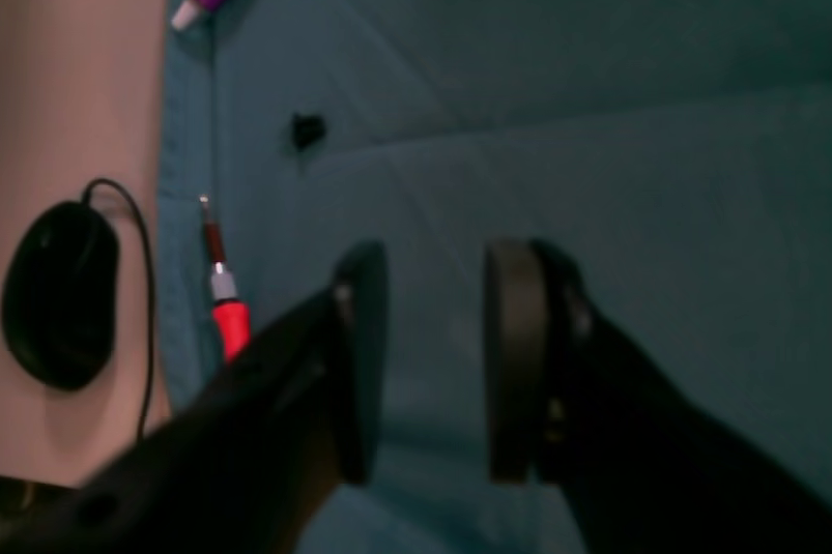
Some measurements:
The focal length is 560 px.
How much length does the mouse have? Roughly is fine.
approximately 4 inches
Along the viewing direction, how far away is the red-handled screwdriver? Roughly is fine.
approximately 10 inches
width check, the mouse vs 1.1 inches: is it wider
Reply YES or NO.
YES
